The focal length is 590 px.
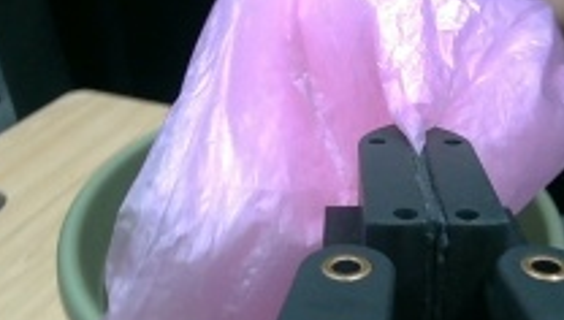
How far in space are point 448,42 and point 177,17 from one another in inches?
55.11

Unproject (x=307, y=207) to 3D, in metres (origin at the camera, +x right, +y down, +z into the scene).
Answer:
(0.006, 0.011, 0.137)

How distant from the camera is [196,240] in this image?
0.138 metres

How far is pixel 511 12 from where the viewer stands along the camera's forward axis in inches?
6.07

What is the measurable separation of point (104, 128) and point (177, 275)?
633 millimetres

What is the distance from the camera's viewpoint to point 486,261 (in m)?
0.080

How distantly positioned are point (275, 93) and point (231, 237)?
4.2cm

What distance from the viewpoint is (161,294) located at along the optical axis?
135 mm

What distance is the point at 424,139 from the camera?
11.9 centimetres

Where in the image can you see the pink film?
[332,74]

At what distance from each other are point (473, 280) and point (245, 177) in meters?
0.073

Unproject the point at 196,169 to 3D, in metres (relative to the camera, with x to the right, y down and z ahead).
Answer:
(-0.021, 0.002, 0.153)

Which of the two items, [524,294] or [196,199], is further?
[196,199]

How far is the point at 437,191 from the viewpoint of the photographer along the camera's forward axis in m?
0.091

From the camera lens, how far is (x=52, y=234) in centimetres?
57.1

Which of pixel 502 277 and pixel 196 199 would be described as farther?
pixel 196 199

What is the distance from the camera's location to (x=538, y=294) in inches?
2.61

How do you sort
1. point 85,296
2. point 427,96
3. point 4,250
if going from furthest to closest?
point 4,250 > point 85,296 > point 427,96
